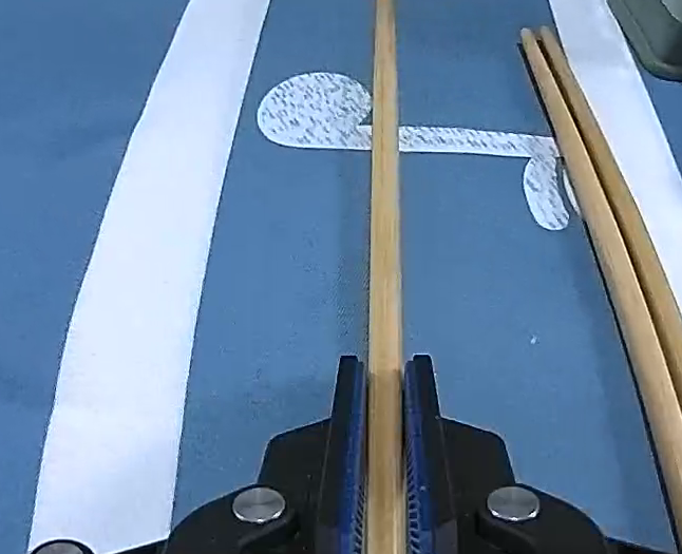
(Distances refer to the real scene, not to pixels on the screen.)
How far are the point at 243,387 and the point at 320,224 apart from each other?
0.150 ft

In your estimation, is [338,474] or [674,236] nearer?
[338,474]

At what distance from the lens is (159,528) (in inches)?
4.47

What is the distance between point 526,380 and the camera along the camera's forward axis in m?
0.14

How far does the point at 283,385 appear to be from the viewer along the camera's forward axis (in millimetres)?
132

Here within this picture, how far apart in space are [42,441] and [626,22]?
0.23 m

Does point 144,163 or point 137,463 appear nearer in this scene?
point 137,463

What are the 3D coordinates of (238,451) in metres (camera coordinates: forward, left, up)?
(0.124, 0.020, -0.034)

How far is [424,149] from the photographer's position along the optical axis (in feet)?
0.57

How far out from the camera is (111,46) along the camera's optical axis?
189mm

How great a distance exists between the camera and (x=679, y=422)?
125 millimetres

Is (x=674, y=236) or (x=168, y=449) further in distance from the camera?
(x=674, y=236)

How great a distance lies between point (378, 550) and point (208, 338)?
0.06 metres

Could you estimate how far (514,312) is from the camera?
145mm

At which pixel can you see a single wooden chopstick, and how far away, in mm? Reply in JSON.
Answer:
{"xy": [385, 206], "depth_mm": 154}

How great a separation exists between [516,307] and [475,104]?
0.229ft

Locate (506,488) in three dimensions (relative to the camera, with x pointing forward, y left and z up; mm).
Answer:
(80, -21, -28)

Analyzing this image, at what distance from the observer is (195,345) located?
0.445ft
